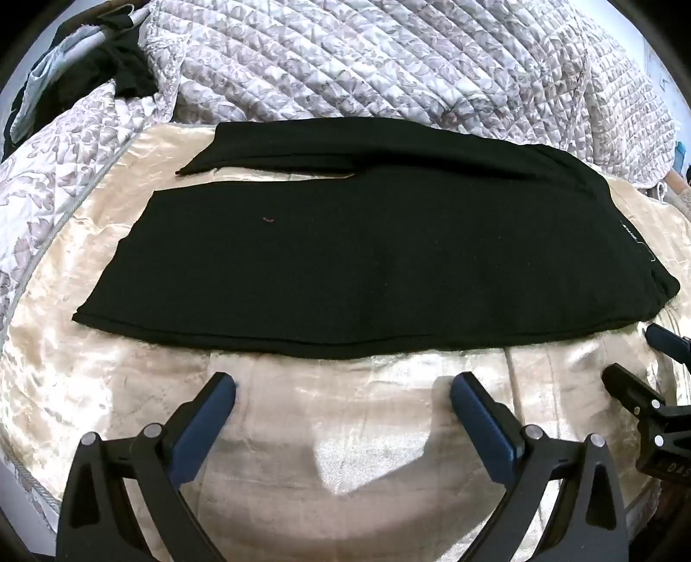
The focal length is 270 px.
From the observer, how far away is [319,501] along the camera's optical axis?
0.075m

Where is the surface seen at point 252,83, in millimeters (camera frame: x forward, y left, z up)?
(297, 138, 331)

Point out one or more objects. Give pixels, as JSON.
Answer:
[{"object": "shiny cream sheet", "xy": [346, 415]}, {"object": "quilted floral bedspread", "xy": [367, 56]}]

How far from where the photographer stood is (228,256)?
13.6 centimetres

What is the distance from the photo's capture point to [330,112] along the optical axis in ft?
1.108

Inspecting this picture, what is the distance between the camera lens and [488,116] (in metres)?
0.325

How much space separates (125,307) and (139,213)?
0.104 meters

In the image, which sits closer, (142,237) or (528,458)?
(528,458)

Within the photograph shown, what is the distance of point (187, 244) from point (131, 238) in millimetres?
59

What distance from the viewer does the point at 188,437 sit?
64mm

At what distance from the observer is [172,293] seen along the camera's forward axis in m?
0.120

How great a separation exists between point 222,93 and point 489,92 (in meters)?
0.432

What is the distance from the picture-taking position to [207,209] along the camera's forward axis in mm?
161

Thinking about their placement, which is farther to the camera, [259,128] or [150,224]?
[259,128]

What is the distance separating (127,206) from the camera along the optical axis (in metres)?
0.172

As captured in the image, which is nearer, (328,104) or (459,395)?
(459,395)

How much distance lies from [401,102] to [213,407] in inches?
17.29

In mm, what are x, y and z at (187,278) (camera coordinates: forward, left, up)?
(127, 84, 10)
